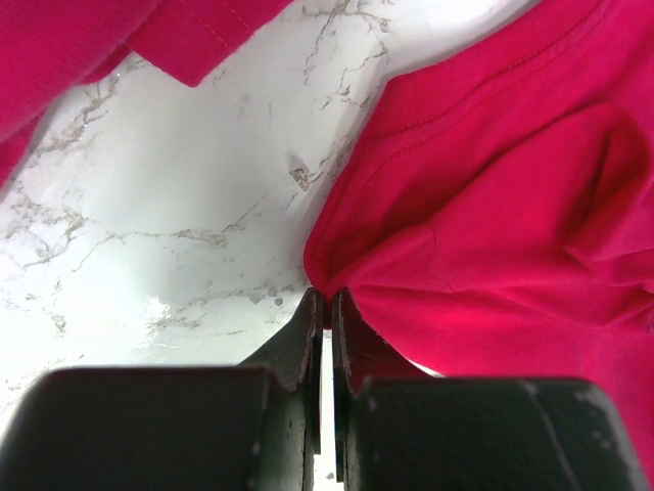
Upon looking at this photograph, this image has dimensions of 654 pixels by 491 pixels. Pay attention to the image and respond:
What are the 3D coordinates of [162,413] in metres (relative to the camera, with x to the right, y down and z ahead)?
(-0.013, 0.013, 0.032)

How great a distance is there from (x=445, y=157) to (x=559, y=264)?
86 millimetres

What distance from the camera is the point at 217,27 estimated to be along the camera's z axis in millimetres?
86

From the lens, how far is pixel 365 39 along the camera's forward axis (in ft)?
0.405

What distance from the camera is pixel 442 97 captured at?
0.465 ft

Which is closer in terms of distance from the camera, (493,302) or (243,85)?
(243,85)

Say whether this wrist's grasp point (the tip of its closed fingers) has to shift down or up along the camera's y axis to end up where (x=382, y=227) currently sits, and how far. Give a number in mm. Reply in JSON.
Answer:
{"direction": "up", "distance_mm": 26}

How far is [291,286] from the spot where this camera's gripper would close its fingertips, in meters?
0.014

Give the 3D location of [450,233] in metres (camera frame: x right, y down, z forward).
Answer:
(0.048, -0.005, 0.164)

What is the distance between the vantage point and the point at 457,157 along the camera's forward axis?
0.155 m

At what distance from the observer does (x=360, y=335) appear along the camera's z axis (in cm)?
9.6

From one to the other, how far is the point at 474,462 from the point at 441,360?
17.6 centimetres

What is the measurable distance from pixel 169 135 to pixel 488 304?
0.154 m

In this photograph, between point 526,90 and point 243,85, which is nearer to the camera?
point 243,85

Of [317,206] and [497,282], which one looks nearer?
[317,206]

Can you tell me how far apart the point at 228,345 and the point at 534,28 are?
0.162m

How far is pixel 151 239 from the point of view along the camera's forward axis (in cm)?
12.3

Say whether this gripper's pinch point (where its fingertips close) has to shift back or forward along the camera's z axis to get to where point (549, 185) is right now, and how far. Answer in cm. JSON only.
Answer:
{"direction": "forward", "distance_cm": 2.7}

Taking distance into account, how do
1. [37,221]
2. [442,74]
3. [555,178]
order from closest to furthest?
[37,221], [442,74], [555,178]

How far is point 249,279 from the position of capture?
0.143m

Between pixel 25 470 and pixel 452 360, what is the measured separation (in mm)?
191

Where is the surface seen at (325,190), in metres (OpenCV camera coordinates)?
(-0.003, -0.020, 0.140)

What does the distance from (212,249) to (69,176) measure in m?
0.045

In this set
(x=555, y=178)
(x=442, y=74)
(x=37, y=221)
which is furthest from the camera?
(x=555, y=178)

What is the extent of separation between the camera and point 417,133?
14.4 centimetres

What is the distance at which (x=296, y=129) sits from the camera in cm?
12.7

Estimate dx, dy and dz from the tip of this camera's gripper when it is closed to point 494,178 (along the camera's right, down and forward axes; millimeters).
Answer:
(68, -47, 14)
